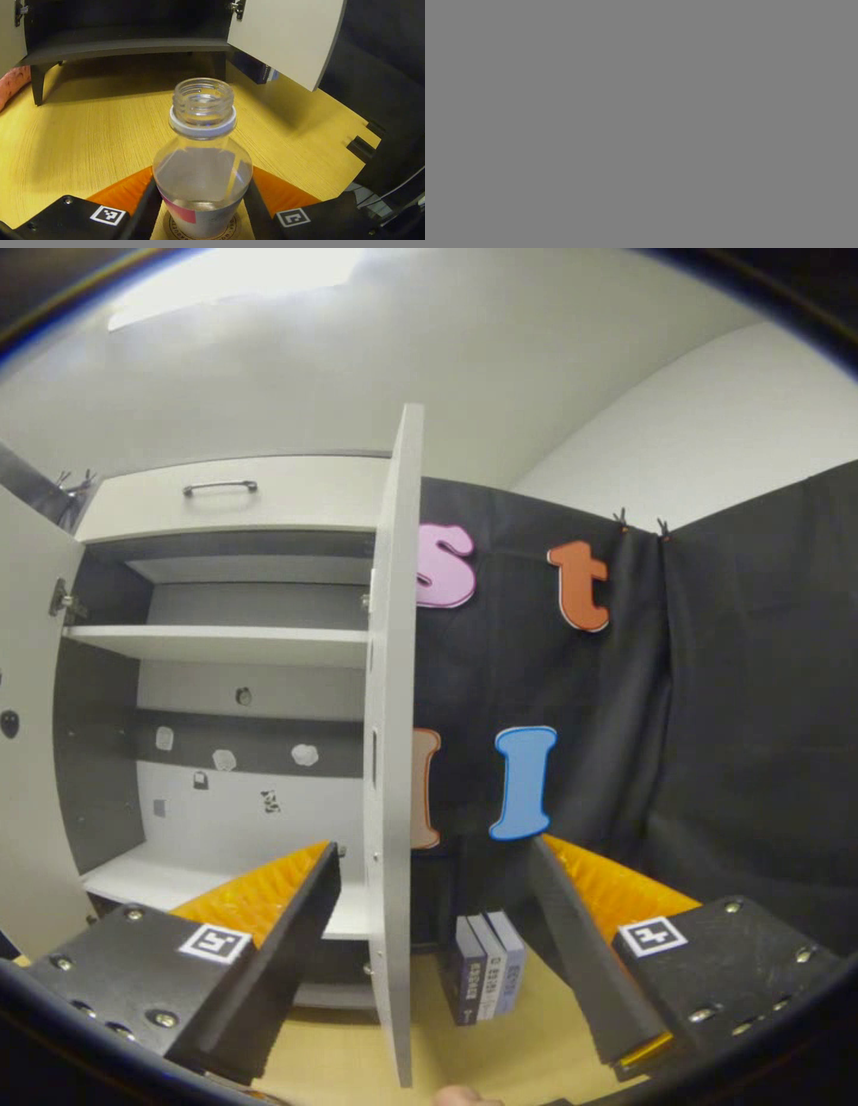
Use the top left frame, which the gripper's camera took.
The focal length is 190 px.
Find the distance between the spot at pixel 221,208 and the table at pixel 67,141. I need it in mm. 301 mm
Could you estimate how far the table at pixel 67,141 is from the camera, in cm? 26 cm
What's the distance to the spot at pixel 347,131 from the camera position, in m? 0.40 m
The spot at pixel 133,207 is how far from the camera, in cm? 9 cm
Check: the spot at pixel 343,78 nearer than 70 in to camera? yes
